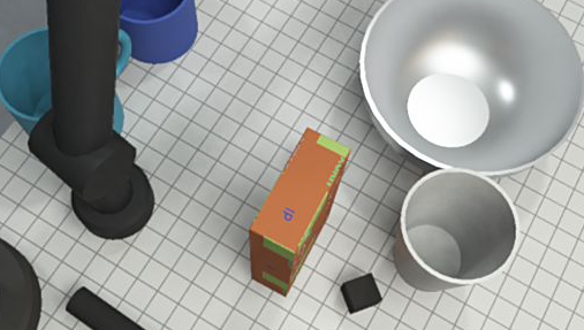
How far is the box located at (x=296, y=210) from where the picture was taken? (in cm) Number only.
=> 47.7
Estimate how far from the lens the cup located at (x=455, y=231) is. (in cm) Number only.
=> 63.9
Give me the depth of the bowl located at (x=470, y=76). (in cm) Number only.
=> 70.6
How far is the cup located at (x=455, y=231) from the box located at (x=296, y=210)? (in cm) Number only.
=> 21.9
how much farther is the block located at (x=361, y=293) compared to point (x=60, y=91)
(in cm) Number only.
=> 16.3
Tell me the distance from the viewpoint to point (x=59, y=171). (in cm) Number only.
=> 50.3
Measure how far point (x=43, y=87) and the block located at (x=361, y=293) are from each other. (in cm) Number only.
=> 35.4
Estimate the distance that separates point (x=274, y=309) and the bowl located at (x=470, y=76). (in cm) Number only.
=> 30.3
